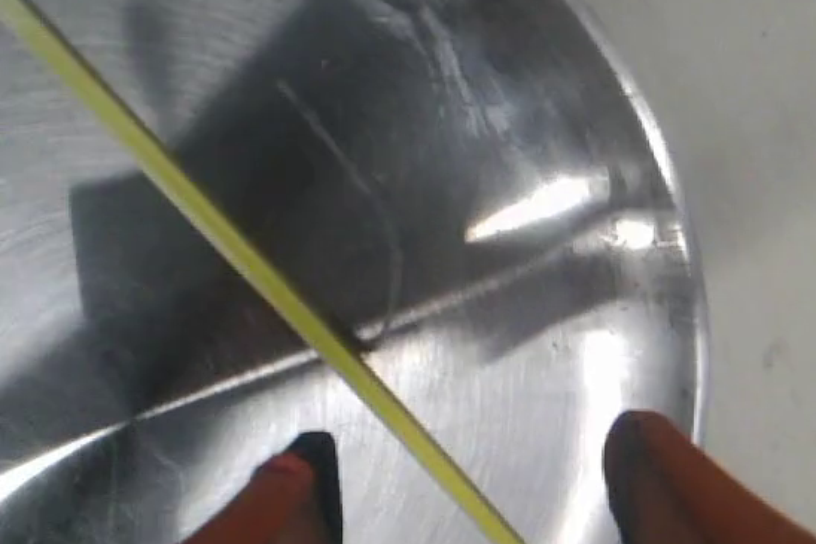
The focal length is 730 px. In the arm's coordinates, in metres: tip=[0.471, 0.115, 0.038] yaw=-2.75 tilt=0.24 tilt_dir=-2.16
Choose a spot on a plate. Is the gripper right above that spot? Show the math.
Plate: at (422, 127)
Where the gripper would land: (430, 370)
Gap right in the image ≈ -0.003 m
Gap up in the image ≈ 0.056 m
Image right, in the arm's axes = (cos(yaw), sin(yaw)) = (cos(-2.75), sin(-2.75)) = (-0.924, -0.382)
Image up, in the arm's axes = (-sin(yaw), cos(yaw)) = (0.382, -0.924)
Move = gap right × image right + gap up × image up = -0.003 × (-0.924, -0.382) + 0.056 × (0.382, -0.924) = (0.024, -0.051) m
Goal = tip + move = (0.471, 0.115) + (0.024, -0.051) = (0.495, 0.064) m
Length of the move = √(0.024² + (-0.051)²) = 0.056 m
Lined up (within 0.02 m)? 0.056 ≥ 0.02, so no
